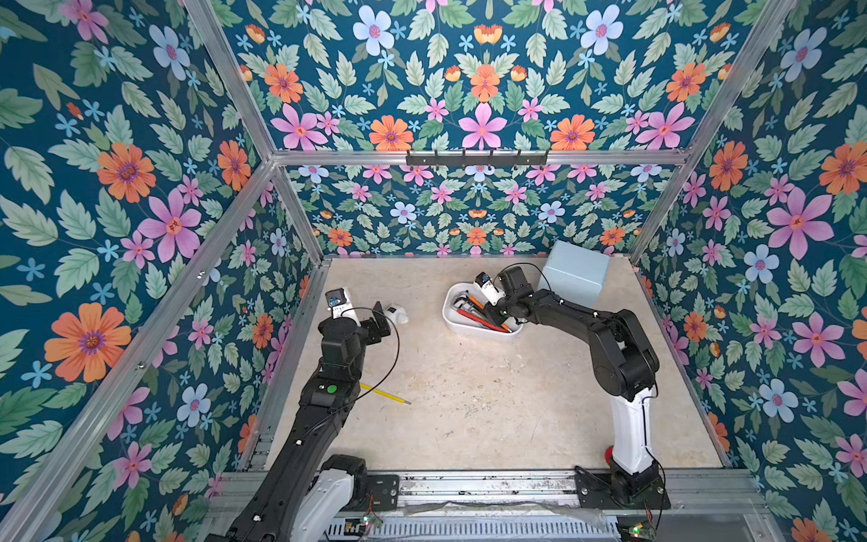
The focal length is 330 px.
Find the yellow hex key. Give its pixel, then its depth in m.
(365, 387), 0.913 m
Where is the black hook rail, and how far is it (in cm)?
(444, 157), 93.4 cm
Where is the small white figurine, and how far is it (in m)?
(396, 312), 1.028 m
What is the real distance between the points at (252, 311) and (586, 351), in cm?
95.8
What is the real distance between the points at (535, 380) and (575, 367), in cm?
12.8
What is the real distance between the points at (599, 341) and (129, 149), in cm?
87.0
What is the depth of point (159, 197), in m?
0.628
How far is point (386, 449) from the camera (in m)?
0.821
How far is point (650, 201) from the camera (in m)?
1.090
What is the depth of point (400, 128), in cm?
89.7
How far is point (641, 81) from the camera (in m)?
0.811
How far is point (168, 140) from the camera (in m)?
0.643
